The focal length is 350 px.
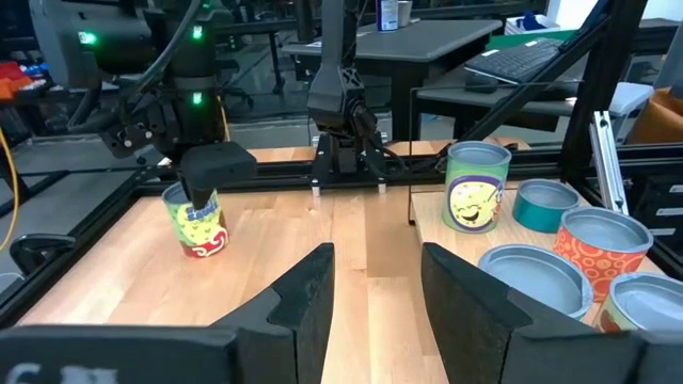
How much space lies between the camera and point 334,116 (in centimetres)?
49.1

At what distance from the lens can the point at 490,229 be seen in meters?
0.389

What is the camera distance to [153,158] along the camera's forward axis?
8.901ft

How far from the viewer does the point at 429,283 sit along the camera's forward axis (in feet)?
0.314

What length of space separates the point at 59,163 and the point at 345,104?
10.631 feet

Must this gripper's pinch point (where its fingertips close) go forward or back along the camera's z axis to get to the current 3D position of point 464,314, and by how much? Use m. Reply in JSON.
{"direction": "back", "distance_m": 0.035}

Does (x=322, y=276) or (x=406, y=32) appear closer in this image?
(x=322, y=276)

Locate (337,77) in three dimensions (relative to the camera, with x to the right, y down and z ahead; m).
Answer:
(-0.009, -0.163, 0.476)

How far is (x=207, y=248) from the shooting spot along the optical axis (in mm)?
442

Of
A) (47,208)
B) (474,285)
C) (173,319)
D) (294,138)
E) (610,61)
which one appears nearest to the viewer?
(474,285)

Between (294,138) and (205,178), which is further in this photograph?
(294,138)

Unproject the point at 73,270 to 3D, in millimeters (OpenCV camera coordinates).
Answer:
(-348, 97, 438)

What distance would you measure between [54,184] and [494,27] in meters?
2.986

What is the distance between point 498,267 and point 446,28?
1.034 metres

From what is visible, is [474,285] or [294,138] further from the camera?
[294,138]

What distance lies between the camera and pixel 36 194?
236.6 centimetres

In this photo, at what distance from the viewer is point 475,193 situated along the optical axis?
0.358m

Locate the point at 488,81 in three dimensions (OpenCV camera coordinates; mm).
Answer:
(318, -251, 761)

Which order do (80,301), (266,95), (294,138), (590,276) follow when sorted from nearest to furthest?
(590,276)
(80,301)
(294,138)
(266,95)

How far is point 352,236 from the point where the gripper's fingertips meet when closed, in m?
0.359

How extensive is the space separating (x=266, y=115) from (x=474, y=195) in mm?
3289

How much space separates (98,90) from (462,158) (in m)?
0.351

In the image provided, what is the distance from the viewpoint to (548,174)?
21.74 inches

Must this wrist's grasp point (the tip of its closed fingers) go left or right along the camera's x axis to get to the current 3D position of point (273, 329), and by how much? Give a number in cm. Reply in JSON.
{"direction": "left", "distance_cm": 2.2}

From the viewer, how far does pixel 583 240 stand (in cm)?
28.0

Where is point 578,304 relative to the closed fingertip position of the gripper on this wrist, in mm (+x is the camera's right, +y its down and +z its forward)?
(126, 45, 90)
